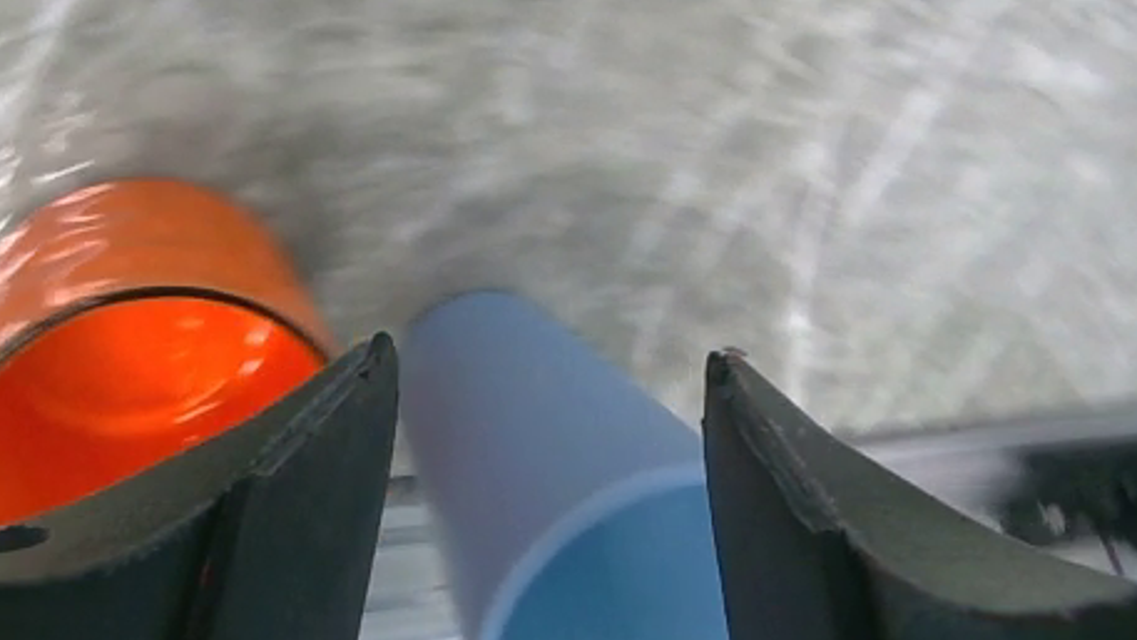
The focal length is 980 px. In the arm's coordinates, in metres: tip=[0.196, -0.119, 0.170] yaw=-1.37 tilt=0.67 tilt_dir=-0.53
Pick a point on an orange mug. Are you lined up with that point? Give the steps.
Orange mug: pixel (148, 320)
Going straight down, the gripper lands at: (314, 116)
Error right in the image ≈ -0.054 m
Error up in the image ≈ -0.053 m
Image right, in the arm's axes = (cos(yaw), sin(yaw)) = (cos(-1.37), sin(-1.37)) = (0.199, -0.980)
Image up, in the arm's axes = (-sin(yaw), cos(yaw)) = (0.980, 0.199)
Move = error right × image right + error up × image up = -0.054 × (0.199, -0.980) + (-0.053) × (0.980, 0.199) = (-0.063, 0.042) m
New position = tip + move = (0.196, -0.119) + (-0.063, 0.042) = (0.133, -0.077) m
Distance to move = √((-0.063)² + 0.042²) = 0.076 m
Lined up (within 0.02 m)? 0.076 ≥ 0.02, so no
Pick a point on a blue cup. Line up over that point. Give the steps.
Blue cup: pixel (561, 476)
Going straight down, the gripper lands at: (314, 116)
Error right in the image ≈ 0.026 m
Error up in the image ≈ -0.062 m
Image right, in the arm's axes = (cos(yaw), sin(yaw)) = (cos(-1.37), sin(-1.37)) = (0.199, -0.980)
Image up, in the arm's axes = (-sin(yaw), cos(yaw)) = (0.980, 0.199)
Move = error right × image right + error up × image up = 0.026 × (0.199, -0.980) + (-0.062) × (0.980, 0.199) = (-0.056, -0.038) m
New position = tip + move = (0.196, -0.119) + (-0.056, -0.038) = (0.140, -0.157) m
Distance to move = √((-0.056)² + (-0.038)²) = 0.068 m
Lined up already (within 0.02 m)? 0.068 ≥ 0.02, so no
